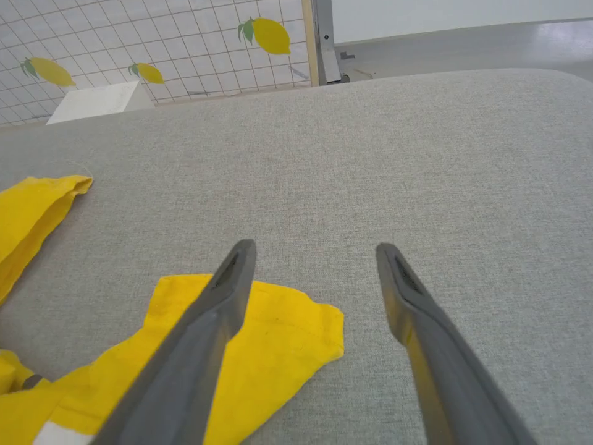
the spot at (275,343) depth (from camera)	17 cm
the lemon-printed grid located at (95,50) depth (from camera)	74 cm
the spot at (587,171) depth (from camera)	22 cm
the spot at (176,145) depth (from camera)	29 cm
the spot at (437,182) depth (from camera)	23 cm
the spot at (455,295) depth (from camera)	18 cm
